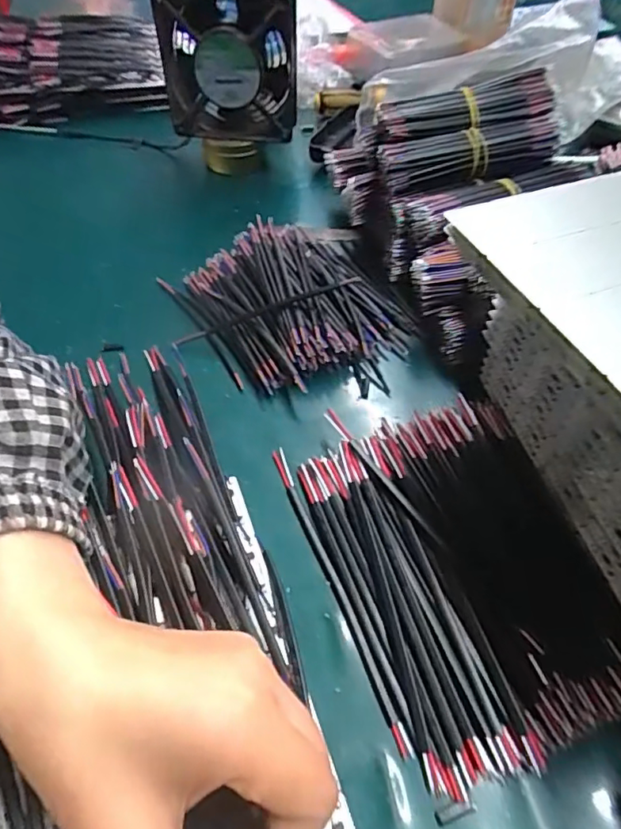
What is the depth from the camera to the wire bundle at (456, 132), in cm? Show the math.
Edges: (375, 156), (554, 113)
Actual size across the line of sight ≈ 14.4 cm
Size in pixels = √((554 - 375)² + (156 - 113)²) = 184 px
Focal length ≈ 530 px
Distance from the camera = focal length × actual size / size in pixels = 530 × 14.4 / 184 = 41.5 cm
